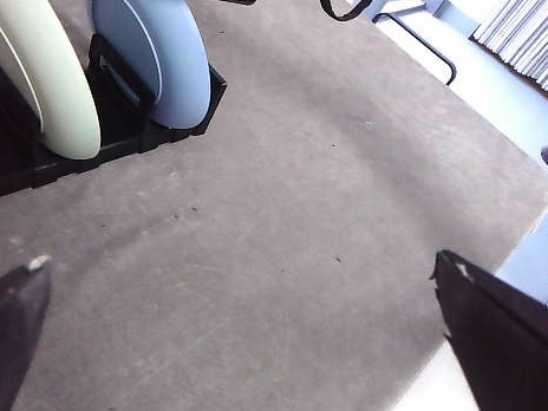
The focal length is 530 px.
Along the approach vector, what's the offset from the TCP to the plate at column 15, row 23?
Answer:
27.5 centimeters
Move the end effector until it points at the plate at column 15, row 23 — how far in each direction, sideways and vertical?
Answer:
16.0 centimeters left, then 1.7 centimeters up
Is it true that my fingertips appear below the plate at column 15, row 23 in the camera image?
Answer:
yes
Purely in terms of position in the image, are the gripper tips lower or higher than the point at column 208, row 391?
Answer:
higher
